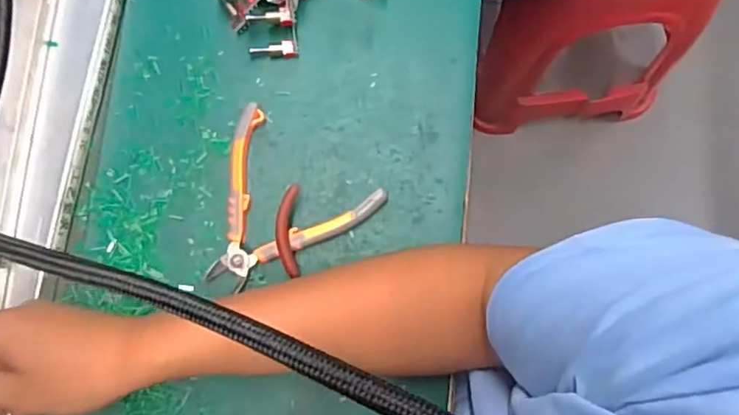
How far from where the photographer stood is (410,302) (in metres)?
0.400

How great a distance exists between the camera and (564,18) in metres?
0.869

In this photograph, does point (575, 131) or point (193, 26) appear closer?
point (193, 26)

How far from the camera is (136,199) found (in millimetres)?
483

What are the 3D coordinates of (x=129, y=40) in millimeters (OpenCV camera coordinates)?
(-207, -145, 505)

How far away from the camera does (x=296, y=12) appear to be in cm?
50.7

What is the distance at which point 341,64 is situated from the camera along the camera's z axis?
50.4 centimetres

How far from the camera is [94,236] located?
1.565 feet

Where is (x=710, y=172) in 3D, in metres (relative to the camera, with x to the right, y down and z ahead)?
(0.681, -0.069, 1.164)

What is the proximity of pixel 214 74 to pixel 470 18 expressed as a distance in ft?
0.744

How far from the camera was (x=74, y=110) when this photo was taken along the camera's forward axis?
487 mm

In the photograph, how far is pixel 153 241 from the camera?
479 millimetres

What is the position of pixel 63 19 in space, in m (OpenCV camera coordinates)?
(-0.255, -0.157, 0.487)

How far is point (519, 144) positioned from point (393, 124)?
73.6cm

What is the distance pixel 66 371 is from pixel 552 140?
1036 mm

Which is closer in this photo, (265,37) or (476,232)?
(265,37)

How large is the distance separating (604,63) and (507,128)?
0.754 ft

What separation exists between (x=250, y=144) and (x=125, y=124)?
0.107 m

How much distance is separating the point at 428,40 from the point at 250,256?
239 millimetres

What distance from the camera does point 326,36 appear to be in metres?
0.509

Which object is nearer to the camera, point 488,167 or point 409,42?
point 409,42
